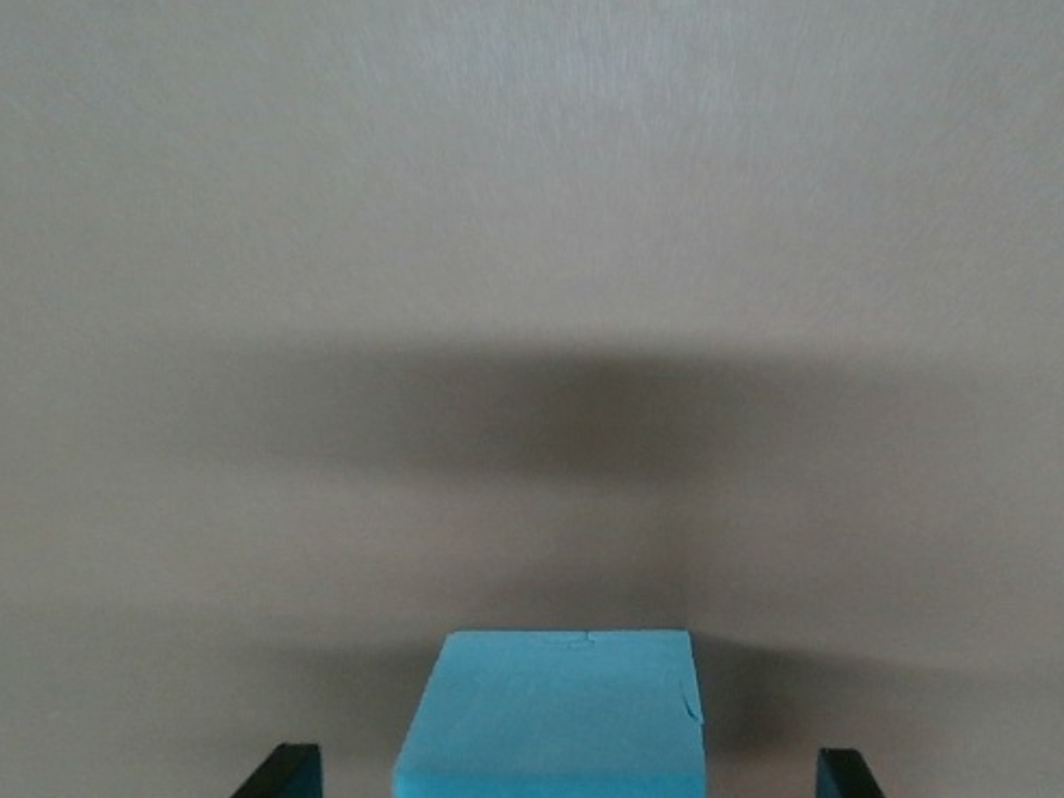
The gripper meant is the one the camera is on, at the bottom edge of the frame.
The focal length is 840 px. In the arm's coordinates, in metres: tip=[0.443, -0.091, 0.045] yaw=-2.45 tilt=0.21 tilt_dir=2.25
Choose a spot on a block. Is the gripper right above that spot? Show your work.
Block: pixel (548, 781)
Where the gripper would land: (572, 767)
Error right in the picture ≈ -0.004 m
Error up in the picture ≈ 0.002 m
Picture right, in the arm's axes = (cos(yaw), sin(yaw)) = (cos(-2.45), sin(-2.45)) = (-0.770, -0.638)
Picture up, in the arm's axes = (-sin(yaw), cos(yaw)) = (0.638, -0.770)
Move = error right × picture right + error up × picture up = -0.004 × (-0.770, -0.638) + 0.002 × (0.638, -0.770) = (0.004, 0.001) m
Target = tip + move = (0.443, -0.091) + (0.004, 0.001) = (0.447, -0.090) m
Length of the move = √(0.004² + 0.001²) = 0.004 m
Lined up (within 0.02 m)? 0.004 < 0.02, so yes
